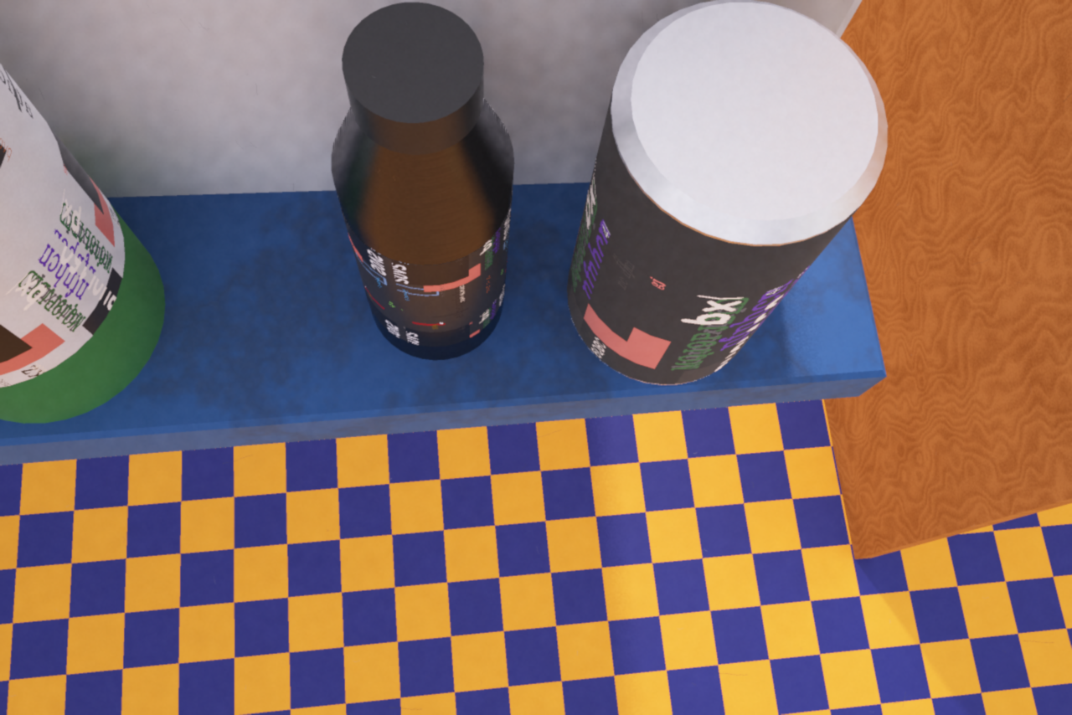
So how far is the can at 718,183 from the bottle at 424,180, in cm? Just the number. 6.7
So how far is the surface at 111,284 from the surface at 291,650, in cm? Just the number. 81.2
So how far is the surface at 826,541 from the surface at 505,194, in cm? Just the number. 93.6
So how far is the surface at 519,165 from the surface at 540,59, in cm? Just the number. 6.1
